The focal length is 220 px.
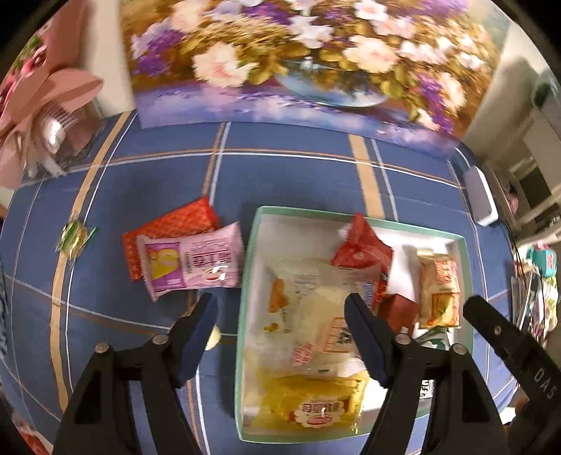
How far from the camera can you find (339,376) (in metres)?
0.16

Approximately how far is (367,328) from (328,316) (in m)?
0.07

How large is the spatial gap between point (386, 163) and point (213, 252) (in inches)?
11.24

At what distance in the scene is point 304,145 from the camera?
289 millimetres

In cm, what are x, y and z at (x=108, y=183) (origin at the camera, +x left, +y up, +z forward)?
(25.8, 8.5, 23.9)

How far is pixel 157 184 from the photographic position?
0.24m

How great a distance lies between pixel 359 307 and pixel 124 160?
0.36 metres

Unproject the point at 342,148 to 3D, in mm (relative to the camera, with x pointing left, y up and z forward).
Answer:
(-94, 139, 296)

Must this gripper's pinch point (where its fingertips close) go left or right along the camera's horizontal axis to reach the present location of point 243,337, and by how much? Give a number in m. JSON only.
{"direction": "left", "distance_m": 0.032}

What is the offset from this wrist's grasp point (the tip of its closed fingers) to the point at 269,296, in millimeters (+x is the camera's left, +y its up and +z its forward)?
(10, -21, 74)

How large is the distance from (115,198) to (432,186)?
49.7 cm

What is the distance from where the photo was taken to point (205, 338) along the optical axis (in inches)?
3.41

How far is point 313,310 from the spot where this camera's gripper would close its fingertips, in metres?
0.04

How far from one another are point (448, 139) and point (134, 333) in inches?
22.58

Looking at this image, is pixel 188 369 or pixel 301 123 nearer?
pixel 188 369

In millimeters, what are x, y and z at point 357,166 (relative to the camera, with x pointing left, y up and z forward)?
(-113, 107, 285)

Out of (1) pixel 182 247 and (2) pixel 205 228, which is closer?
(1) pixel 182 247

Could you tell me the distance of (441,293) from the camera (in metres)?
0.19

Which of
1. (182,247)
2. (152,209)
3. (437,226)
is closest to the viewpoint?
(182,247)

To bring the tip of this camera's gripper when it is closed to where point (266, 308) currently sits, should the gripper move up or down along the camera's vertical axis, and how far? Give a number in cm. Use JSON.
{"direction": "down", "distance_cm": 3.1}

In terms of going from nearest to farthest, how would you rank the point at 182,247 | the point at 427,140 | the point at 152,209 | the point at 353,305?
1. the point at 353,305
2. the point at 182,247
3. the point at 152,209
4. the point at 427,140

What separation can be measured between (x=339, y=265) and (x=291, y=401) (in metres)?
0.12

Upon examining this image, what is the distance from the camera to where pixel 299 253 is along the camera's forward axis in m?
0.23

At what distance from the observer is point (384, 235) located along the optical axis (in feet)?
0.79

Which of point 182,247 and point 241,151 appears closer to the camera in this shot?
point 182,247

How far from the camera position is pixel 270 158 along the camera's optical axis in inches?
10.76

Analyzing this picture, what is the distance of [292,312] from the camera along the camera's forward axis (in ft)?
0.61
